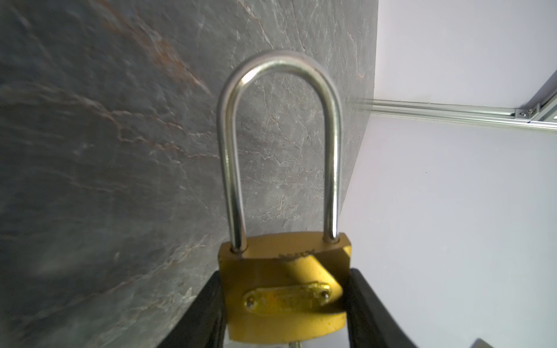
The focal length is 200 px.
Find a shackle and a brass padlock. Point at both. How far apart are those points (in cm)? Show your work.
Shackle: pixel (291, 62), depth ≈ 6.6 cm
Brass padlock: pixel (285, 273), depth ≈ 7.9 cm
Difference in the image plane ≈ 7.3 cm
Depth difference = 7.9 - 6.6 = 1.3 cm
Distance = sqrt(difference in the image plane^2 + depth difference^2) = sqrt(7.3^2 + 1.3^2) = 7.4 cm
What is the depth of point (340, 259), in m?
0.082
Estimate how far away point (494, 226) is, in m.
0.476
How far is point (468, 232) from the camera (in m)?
0.488
